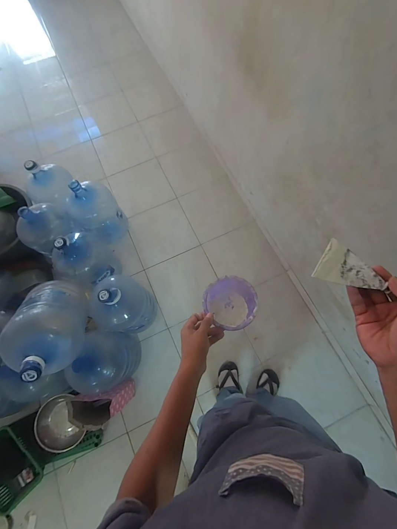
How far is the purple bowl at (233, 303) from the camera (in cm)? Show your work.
Endpoints: (202, 303), (257, 303)
True span ≈ 13.5 cm
Span in pixels = 257 - 202 = 55 px
Focal length ≈ 240 px
Depth = focal length * true span / span in pixels = 240 * 13.5 / 55 = 58.9 cm
